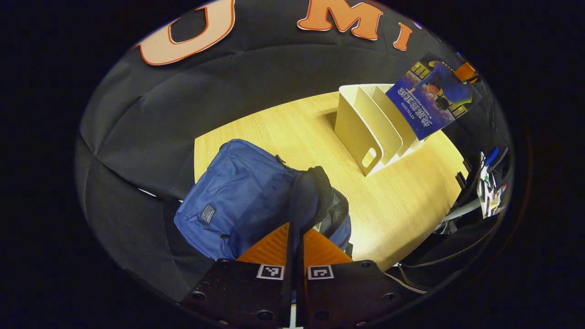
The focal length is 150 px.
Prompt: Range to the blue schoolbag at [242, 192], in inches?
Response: Approx. 13.0 inches.

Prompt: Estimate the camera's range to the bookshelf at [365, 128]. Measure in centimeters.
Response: Approx. 31.6 centimeters.

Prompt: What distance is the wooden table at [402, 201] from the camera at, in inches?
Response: Approx. 14.5 inches.

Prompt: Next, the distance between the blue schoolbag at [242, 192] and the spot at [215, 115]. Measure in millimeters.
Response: Approx. 382 millimeters.

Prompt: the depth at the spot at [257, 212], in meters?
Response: Approx. 0.310 meters.

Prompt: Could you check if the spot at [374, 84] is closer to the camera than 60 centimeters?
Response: Yes.

